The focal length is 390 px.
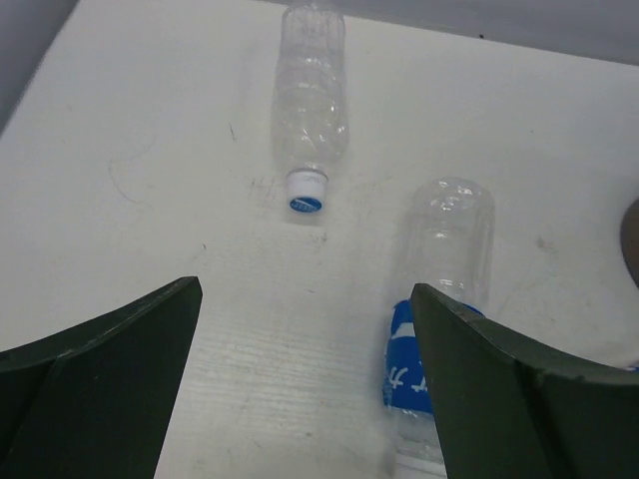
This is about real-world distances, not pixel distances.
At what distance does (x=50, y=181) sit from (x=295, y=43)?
24.1 centimetres

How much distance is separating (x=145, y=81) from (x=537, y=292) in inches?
15.89

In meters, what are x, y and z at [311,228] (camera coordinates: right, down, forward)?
(-0.005, -0.013, 0.326)

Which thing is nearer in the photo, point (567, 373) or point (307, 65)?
point (567, 373)

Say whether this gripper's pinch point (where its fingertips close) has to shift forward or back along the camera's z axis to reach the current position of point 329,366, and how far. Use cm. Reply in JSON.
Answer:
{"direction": "forward", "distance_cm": 13.1}

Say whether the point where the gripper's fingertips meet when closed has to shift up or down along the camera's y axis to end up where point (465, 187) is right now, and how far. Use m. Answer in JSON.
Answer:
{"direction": "up", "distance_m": 0.059}

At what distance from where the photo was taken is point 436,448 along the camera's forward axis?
22.5 cm

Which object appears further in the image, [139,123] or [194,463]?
[139,123]

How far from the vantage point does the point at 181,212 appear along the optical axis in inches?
12.64

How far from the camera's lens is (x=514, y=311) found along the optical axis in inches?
12.25

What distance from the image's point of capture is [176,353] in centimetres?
12.7

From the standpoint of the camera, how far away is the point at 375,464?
257 mm

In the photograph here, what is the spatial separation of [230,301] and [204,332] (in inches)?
1.13

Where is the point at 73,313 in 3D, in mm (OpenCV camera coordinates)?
(-175, 50, 280)

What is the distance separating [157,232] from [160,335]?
217 mm

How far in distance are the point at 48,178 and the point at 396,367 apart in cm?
31.3

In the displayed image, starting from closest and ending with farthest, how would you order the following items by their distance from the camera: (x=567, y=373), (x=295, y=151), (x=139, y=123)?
(x=567, y=373) → (x=295, y=151) → (x=139, y=123)

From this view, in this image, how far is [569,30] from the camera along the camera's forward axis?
46.2 cm

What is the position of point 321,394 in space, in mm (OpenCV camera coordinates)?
(3, 105, 272)

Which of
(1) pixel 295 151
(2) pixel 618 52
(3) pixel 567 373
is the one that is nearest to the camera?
(3) pixel 567 373

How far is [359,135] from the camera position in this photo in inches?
14.64

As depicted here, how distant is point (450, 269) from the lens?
0.29 metres

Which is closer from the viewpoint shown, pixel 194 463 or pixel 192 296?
pixel 192 296

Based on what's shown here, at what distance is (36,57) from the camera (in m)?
0.39

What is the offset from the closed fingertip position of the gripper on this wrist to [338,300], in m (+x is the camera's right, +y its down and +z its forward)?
(0.021, 0.026, 0.152)

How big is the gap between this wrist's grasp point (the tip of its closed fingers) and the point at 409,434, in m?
0.14

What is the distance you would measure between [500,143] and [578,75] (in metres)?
0.15
